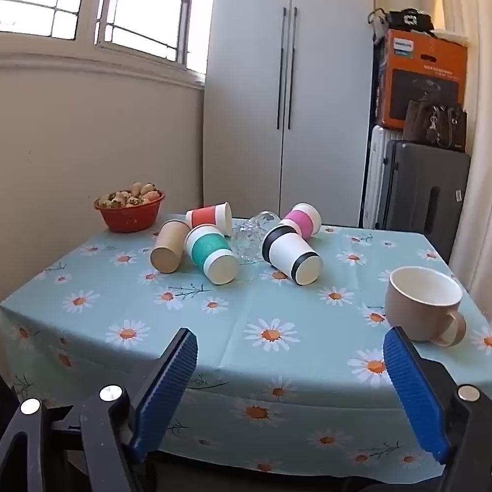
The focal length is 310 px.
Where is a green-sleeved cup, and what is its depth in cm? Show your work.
Location: (207, 247)
Endpoints: (197, 265), (227, 243)
Size in pixels = sqrt((227 - 197)^2 + (265 - 243)^2) = 37 px
Real size ≈ 6.0 cm
Distance = focal length * real size / size in pixels = 310 * 6.0 / 37 = 50.3 cm
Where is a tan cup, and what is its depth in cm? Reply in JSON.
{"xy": [411, 303], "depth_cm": 33.0}
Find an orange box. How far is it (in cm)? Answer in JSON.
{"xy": [419, 66], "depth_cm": 120.8}
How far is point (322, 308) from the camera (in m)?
0.427
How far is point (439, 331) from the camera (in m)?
0.337
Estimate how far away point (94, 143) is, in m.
0.868
